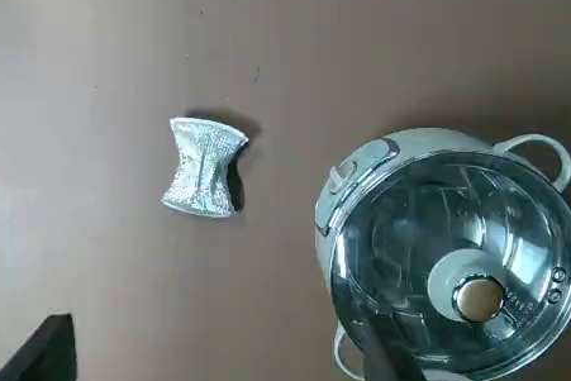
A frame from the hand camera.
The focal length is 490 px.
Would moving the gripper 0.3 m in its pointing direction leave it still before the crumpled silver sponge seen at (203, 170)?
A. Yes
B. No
A. Yes
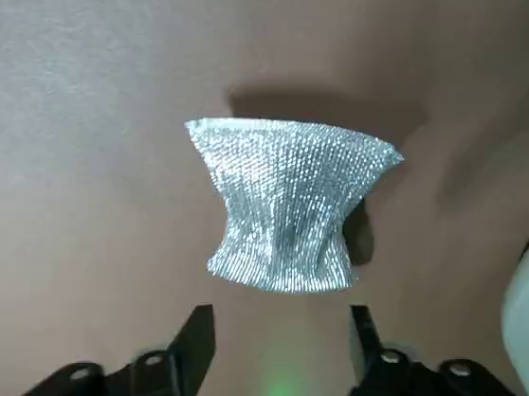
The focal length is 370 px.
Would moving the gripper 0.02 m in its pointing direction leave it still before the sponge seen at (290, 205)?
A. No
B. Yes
A. No
